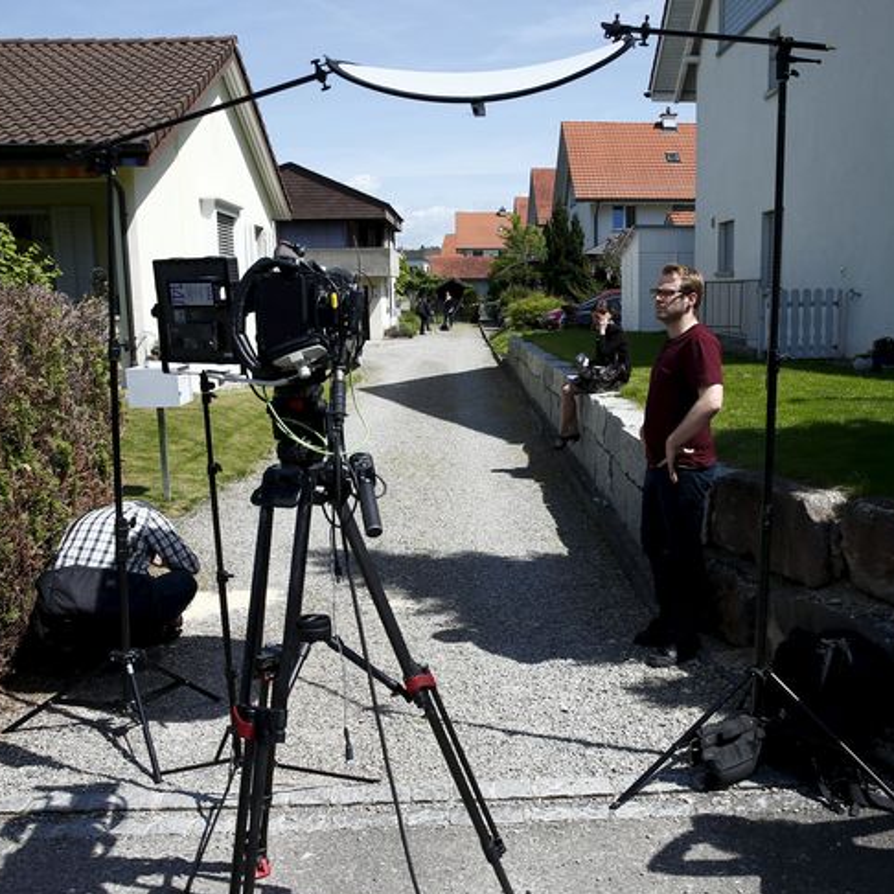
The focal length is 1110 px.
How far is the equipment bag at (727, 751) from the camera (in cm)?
456.2
